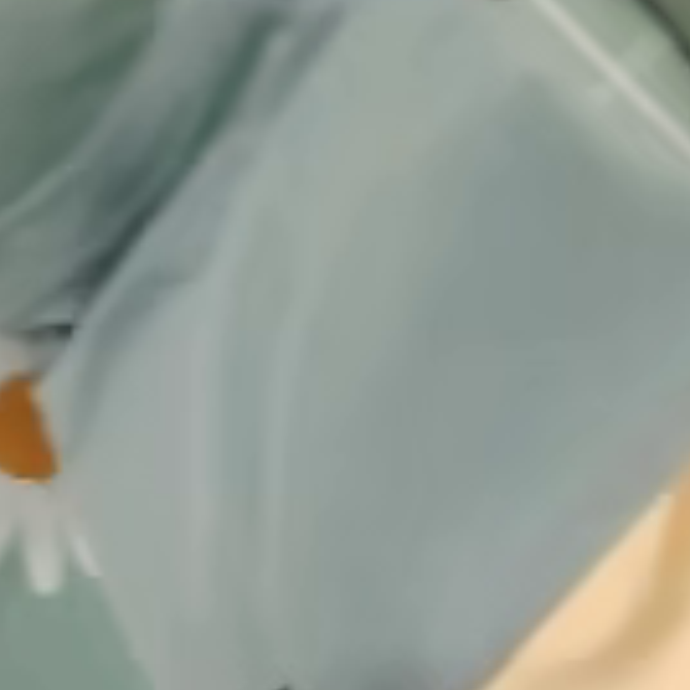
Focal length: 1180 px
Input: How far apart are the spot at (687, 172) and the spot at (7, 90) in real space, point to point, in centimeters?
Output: 23.8 cm.
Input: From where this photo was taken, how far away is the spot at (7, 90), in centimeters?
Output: 42.3 cm.
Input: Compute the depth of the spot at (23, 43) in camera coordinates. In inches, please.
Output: 16.6 in.
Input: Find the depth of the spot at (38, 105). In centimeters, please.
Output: 42.2 cm.
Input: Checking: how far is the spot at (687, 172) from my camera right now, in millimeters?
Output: 423 mm.
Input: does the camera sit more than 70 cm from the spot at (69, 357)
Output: No.
